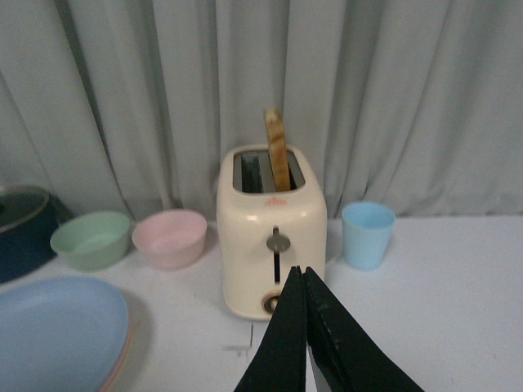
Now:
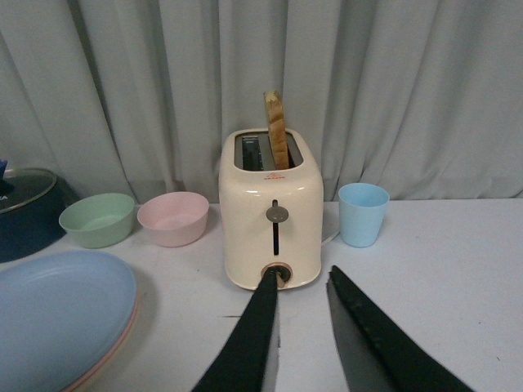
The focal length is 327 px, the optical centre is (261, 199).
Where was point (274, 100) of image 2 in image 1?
[275, 119]
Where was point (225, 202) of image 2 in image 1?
[224, 228]
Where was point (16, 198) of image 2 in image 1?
[7, 220]
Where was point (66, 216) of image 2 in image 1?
[58, 237]
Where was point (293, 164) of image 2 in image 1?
[295, 185]
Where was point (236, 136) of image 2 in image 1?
[235, 155]
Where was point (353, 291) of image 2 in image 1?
on the gripper
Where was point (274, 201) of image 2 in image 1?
[275, 228]
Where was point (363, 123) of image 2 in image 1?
[367, 139]
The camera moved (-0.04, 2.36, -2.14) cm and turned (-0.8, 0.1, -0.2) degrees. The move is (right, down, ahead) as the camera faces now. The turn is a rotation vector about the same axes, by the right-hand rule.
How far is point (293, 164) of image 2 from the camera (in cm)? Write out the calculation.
In image 1: (295, 185)
Lens distortion: small
Corrected for the turn = (295, 185) rotated by (0.8, -0.1, 0.2) degrees = (295, 181)
Parallax in y = 181 - 164 = 17 px
Pixels from centre = 181 - 199 = -18 px
Depth = (focal length × move down - pixels from centre × move ahead) / parallax = (327 × 2.36 - (-18) × (-2.14)) / 17 = (771.72 - 38.52) / 17 = 733.2 / 17 = 43.1 cm
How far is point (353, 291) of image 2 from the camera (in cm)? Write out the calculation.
In image 1: it moves with the camera, so can't triangulate
Depth by eye ≈ 8.4 cm
